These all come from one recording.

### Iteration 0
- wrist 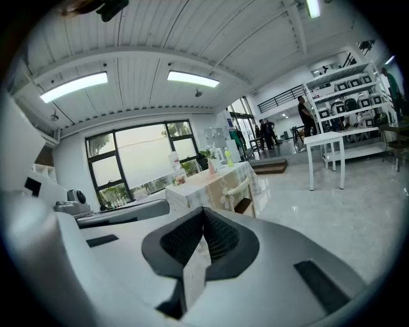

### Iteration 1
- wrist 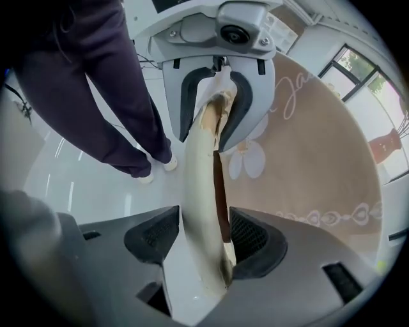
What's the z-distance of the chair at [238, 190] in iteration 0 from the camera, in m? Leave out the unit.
0.68
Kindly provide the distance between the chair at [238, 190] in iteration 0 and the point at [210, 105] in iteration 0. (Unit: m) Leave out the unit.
3.83
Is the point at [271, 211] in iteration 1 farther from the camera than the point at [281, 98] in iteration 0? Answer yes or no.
No.
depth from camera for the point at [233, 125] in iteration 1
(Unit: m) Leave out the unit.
0.10
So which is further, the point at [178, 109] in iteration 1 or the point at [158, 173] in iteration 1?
point at [158, 173] in iteration 1
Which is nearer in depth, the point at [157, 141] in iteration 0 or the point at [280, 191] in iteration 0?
point at [280, 191] in iteration 0
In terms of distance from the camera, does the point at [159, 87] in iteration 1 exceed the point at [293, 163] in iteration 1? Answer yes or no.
Yes.
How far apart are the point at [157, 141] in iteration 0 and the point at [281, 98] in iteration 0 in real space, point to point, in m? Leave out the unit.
5.25
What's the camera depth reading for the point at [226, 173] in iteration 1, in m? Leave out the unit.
0.27
